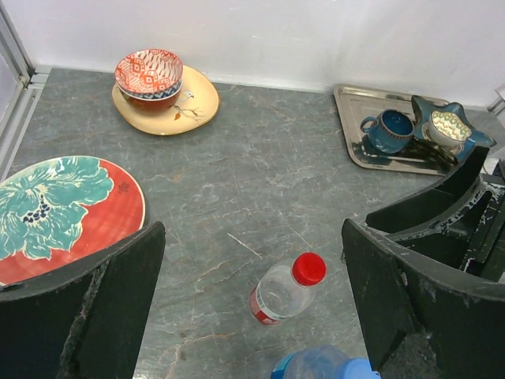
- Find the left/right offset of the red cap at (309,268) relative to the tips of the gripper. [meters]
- To be in line with the red cap at (309,268), the fingertips should slide 0.054 m to the right.
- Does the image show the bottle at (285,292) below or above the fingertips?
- In the image, the bottle at (285,292) is below the fingertips.
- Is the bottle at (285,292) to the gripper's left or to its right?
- The lateral correction needed for the bottle at (285,292) is to the right.
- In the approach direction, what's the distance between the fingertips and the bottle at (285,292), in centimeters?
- Counting only the direction the gripper points, the bottle at (285,292) is ahead of the jaw tips by 4.6 cm.
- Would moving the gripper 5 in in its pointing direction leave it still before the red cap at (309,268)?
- No.
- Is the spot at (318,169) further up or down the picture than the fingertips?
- The spot at (318,169) is further up in the picture.
